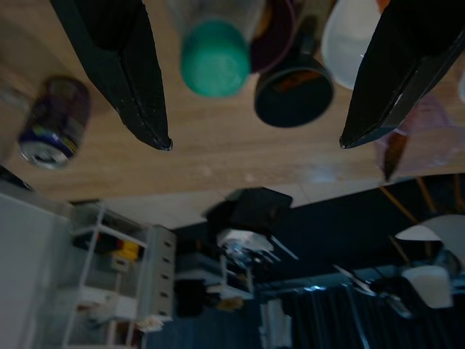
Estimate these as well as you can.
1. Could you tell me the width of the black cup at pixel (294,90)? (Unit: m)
~0.095 m
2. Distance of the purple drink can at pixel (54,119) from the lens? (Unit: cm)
~36.9 cm
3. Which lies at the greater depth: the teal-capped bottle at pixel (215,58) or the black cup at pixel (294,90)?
the black cup
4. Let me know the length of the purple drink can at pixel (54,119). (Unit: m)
~0.133 m
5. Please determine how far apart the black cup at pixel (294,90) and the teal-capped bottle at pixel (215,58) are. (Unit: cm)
~27.3 cm
